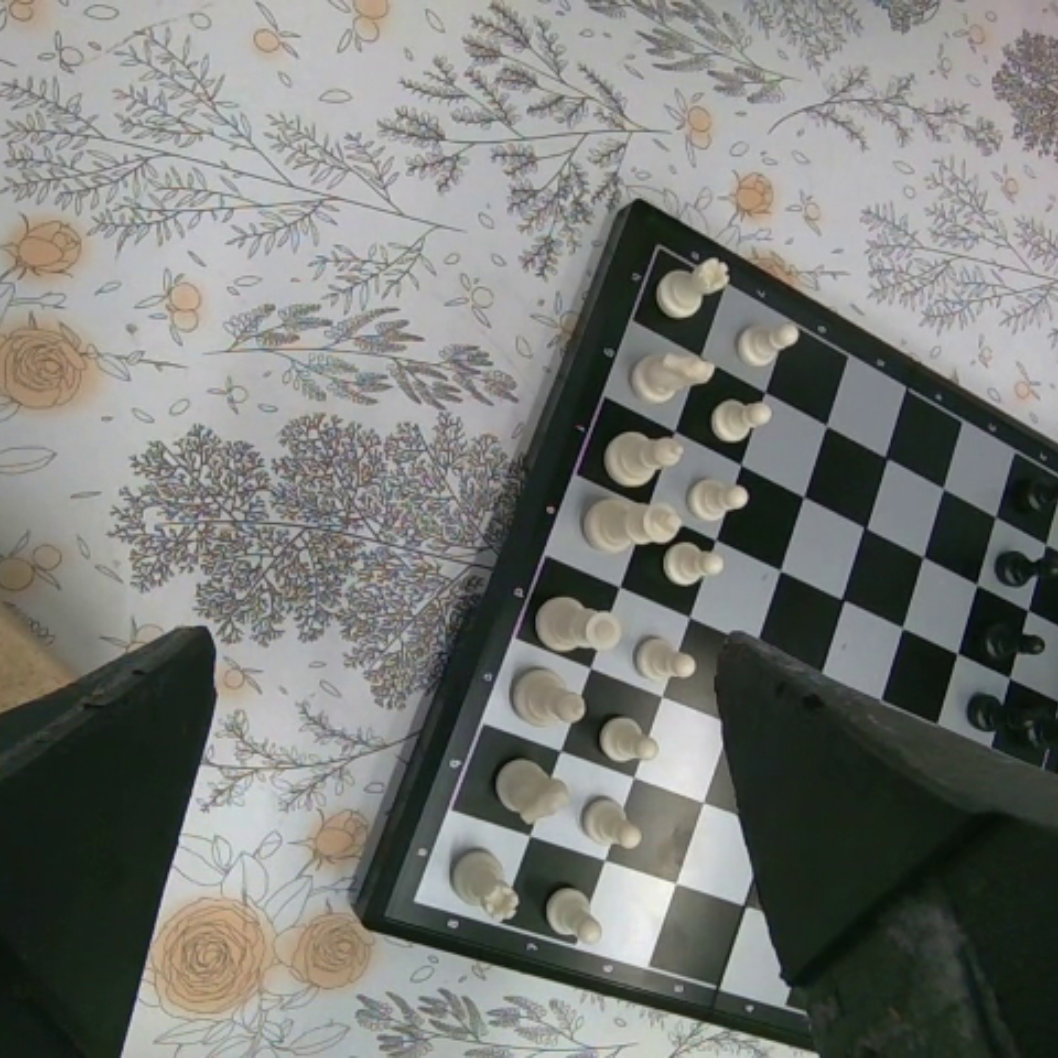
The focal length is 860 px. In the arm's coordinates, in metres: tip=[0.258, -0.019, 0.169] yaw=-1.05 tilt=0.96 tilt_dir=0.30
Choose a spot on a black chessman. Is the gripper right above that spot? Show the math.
Black chessman: at (1037, 494)
Spot straight below the gripper: (328, 617)
Offset right in the image ≈ 0.306 m
Offset up in the image ≈ 0.055 m
Image right, in the arm's axes = (cos(yaw), sin(yaw)) = (cos(-1.05), sin(-1.05)) = (0.498, -0.867)
Image up, in the arm's axes = (-sin(yaw), cos(yaw)) = (0.867, 0.498)
Move = offset right × image right + offset up × image up = 0.306 × (0.498, -0.867) + 0.055 × (0.867, 0.498) = (0.200, -0.238) m
New position = tip + move = (0.258, -0.019) + (0.200, -0.238) = (0.458, -0.257) m
Length of the move = √(0.200² + (-0.238)²) = 0.311 m
Lined up (within 0.02 m)? 0.311 ≥ 0.02, so no
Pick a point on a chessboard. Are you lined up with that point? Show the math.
Chessboard: at (887, 505)
Spot straight below the gripper: (328, 617)
Offset right in the image ≈ 0.225 m
Offset up in the image ≈ 0.047 m
Image right, in the arm's axes = (cos(yaw), sin(yaw)) = (cos(-1.05), sin(-1.05)) = (0.498, -0.867)
Image up, in the arm's axes = (-sin(yaw), cos(yaw)) = (0.867, 0.498)
Move = offset right × image right + offset up × image up = 0.225 × (0.498, -0.867) + 0.047 × (0.867, 0.498) = (0.153, -0.172) m
New position = tip + move = (0.258, -0.019) + (0.153, -0.172) = (0.411, -0.191) m
Length of the move = √(0.153² + (-0.172)²) = 0.230 m
Lined up (within 0.02 m)? 0.230 ≥ 0.02, so no
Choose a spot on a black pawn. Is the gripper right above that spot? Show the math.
Black pawn: at (1019, 571)
Spot straight below the gripper: (328, 617)
Offset right in the image ≈ 0.294 m
Offset up in the image ≈ 0.022 m
Image right, in the arm's axes = (cos(yaw), sin(yaw)) = (cos(-1.05), sin(-1.05)) = (0.498, -0.867)
Image up, in the arm's axes = (-sin(yaw), cos(yaw)) = (0.867, 0.498)
Move = offset right × image right + offset up × image up = 0.294 × (0.498, -0.867) + 0.022 × (0.867, 0.498) = (0.165, -0.244) m
New position = tip + move = (0.258, -0.019) + (0.165, -0.244) = (0.423, -0.263) m
Length of the move = √(0.165² + (-0.244)²) = 0.295 m
Lined up (within 0.02 m)? 0.295 ≥ 0.02, so no
